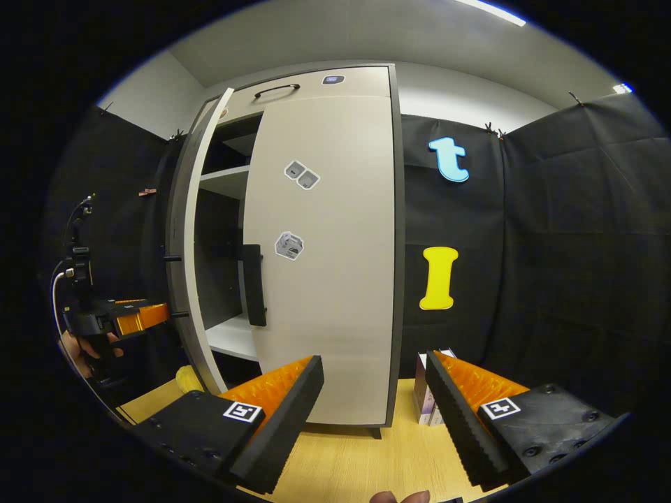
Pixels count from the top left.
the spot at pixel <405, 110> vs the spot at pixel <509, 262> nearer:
the spot at pixel <509, 262>
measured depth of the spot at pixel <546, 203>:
0.58 metres
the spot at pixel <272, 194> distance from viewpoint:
0.35 metres
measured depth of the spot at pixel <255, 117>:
0.41 metres
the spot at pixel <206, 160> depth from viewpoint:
0.49 metres
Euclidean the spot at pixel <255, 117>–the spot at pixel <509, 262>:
1.15 metres
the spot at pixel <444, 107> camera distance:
0.96 metres
